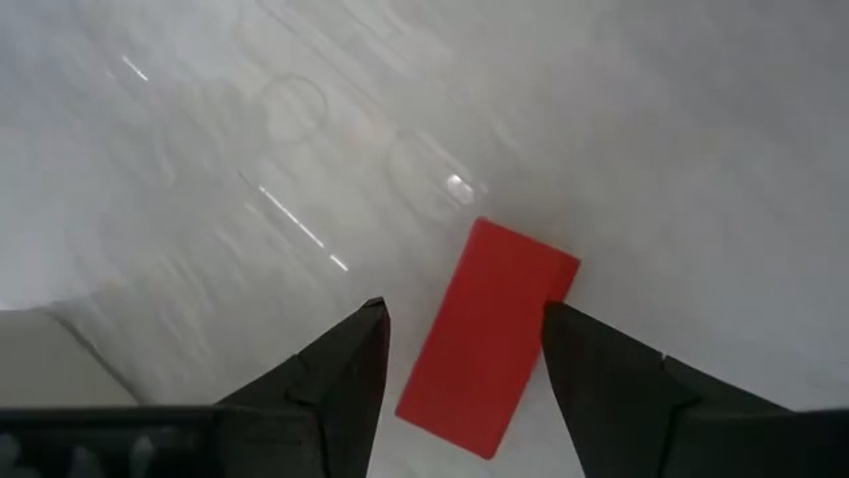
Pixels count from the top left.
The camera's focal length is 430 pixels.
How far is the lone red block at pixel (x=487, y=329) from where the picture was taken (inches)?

roughly 4.5 inches

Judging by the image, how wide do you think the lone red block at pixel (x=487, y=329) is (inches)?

roughly 1.1 inches

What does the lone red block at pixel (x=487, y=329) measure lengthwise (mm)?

roughly 59 millimeters

